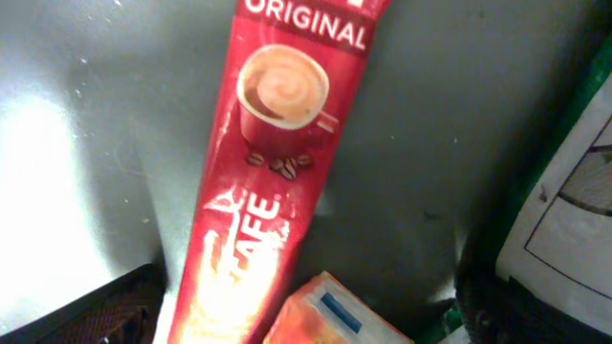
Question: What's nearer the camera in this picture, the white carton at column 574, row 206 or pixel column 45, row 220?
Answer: the white carton at column 574, row 206

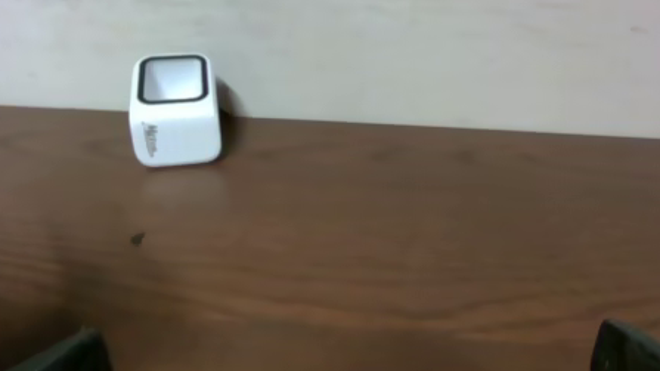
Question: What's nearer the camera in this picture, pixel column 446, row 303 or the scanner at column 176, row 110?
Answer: pixel column 446, row 303

